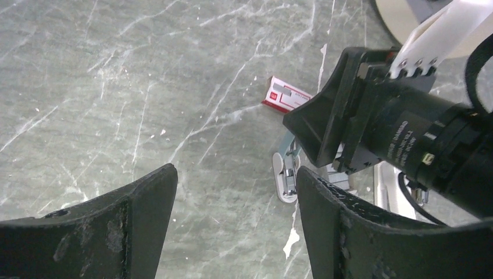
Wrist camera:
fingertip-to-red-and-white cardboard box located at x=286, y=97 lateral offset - 6.0 cm right
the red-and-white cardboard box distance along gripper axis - 18.2 cm
